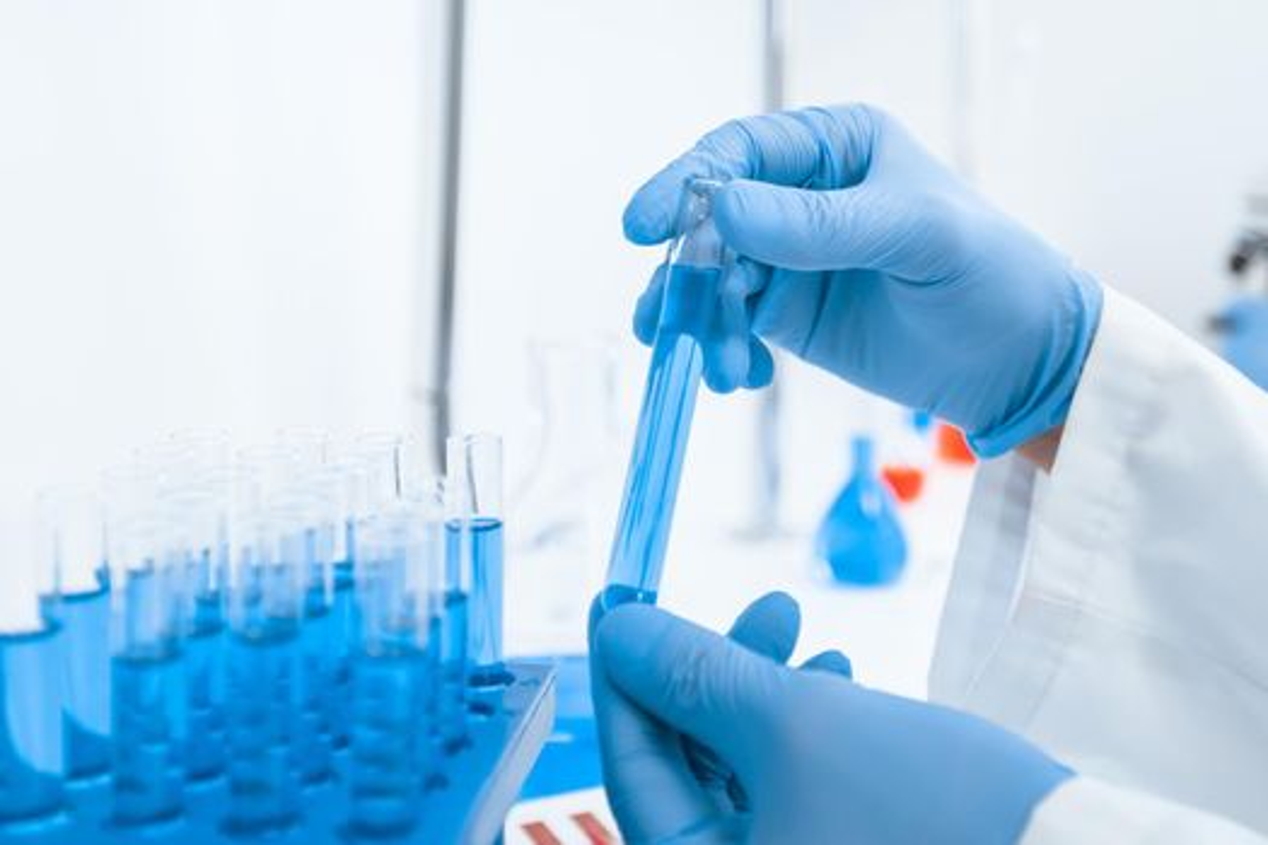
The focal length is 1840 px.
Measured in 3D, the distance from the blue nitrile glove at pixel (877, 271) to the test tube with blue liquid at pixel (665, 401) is 14.1 centimeters.
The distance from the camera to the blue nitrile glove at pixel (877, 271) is 68.1 centimeters.
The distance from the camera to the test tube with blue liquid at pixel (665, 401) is 57.6 centimeters.
